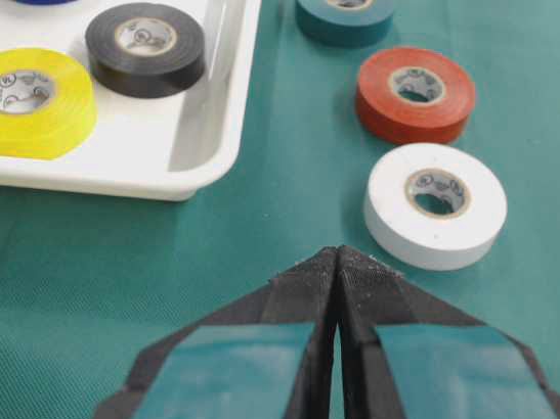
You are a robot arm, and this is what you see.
- How about the white roll, does it exceed 4.5 centimetres across?
- yes
- the depth at the white roll?
- About 26.5 centimetres.
